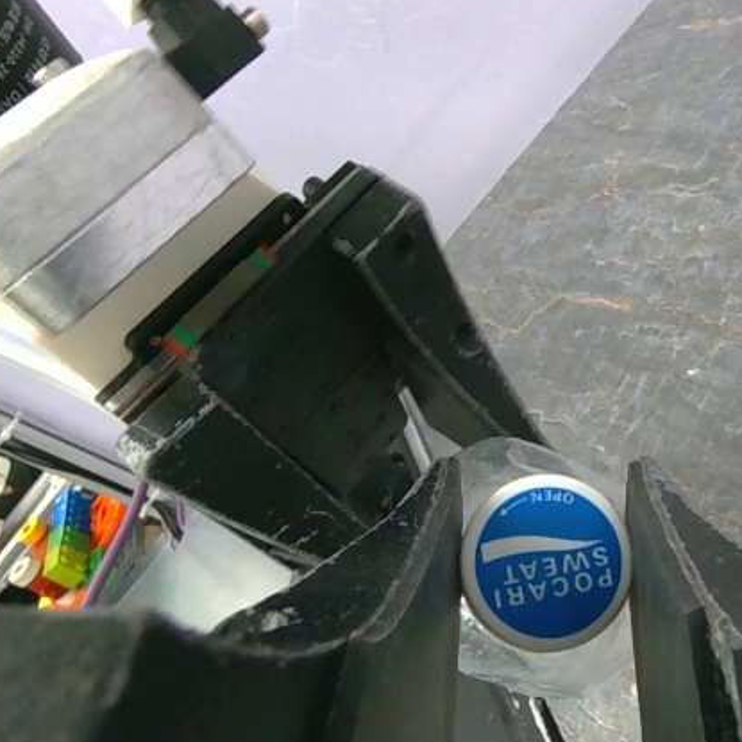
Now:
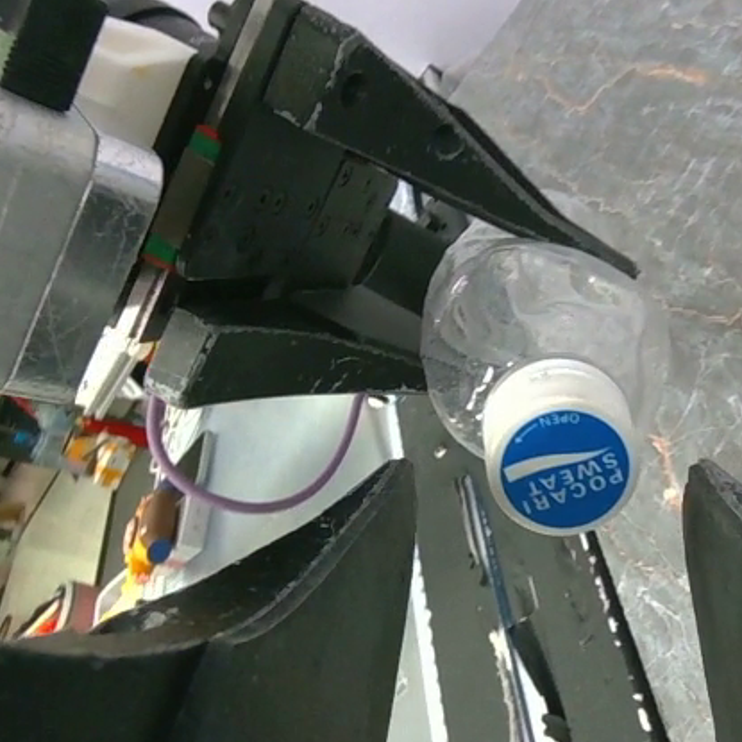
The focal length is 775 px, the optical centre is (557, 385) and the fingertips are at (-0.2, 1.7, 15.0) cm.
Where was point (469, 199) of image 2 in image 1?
[480, 402]
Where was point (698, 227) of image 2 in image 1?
[639, 434]
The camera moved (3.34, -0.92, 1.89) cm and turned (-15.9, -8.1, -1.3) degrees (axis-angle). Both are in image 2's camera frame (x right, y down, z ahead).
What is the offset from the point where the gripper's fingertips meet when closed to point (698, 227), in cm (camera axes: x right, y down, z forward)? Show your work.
In image 1: (639, 434)
Lens distortion: small
Without the rotation = (639, 434) rotated by (15.9, 8.1, 1.3) degrees = (757, 218)
Parallax in x = 757 - 698 = 59 px
Pixels from centre = 757 - 557 = 200 px
Depth = (focal length * move right - pixels from centre * move ahead) / parallax = (775 * 3.34 - 200 * 1.89) / 59 = (2588.5 - 378) / 59 = 2210.5 / 59 = 37.5 cm
Right of the camera = (x - centre x) * depth / focal length = (698 - 557) * 37.5 / 775 = 6.8 cm
Down from the camera = (y - centre y) * depth / focal length = (227 - 385) * 37.5 / 775 = -7.6 cm
Offset = (right, down, depth) - fingertips = (6.8, -7.6, 37.5) - (-0.2, 1.7, 15.0) = (7.0, -9.3, 22.5) cm
Would closing now pinch that exact spot? no
